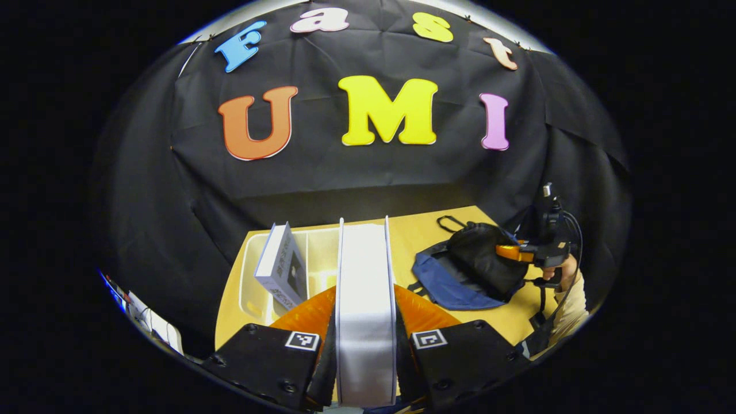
how far is the white book seen at (365,299) from the white bookshelf seen at (253,287) in real life
[centimeters]
Answer: ~38.6 cm.
For this image, determine the depth of the schoolbag seen at (471,270). [centimeters]
Answer: ~40.9 cm.
How far is it from pixel (326,156) over to the schoolbag seen at (471,270) (centimeters)?
Answer: ~59.8 cm.
Now determine: the white bookshelf seen at (253,287) or the white book seen at (365,299), which is farther from the camera?
Answer: The white bookshelf.
Let me know the depth of pixel (319,186). [centimeters]
Answer: ~63.2 cm.
What's the distance to pixel (256,317) from the camera position (centimeters)?
Answer: ~28.4 cm.
Where along the depth axis is pixel (288,80), counting from the camera (centimeters)?
Answer: ~40.1 cm.
From the viewpoint of this shot, is pixel (249,172) under 110 cm away? True or false?
Answer: True.
